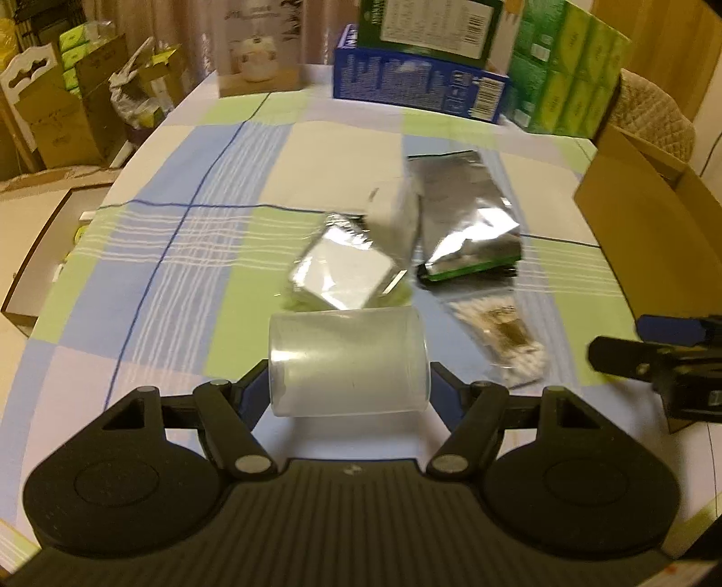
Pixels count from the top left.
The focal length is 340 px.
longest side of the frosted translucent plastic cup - 0.068 meters.
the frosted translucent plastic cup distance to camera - 0.140 meters.
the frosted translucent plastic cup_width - 0.046 meters.
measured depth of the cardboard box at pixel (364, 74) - 0.437 meters.
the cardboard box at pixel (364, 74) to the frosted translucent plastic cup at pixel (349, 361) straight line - 0.461 meters.
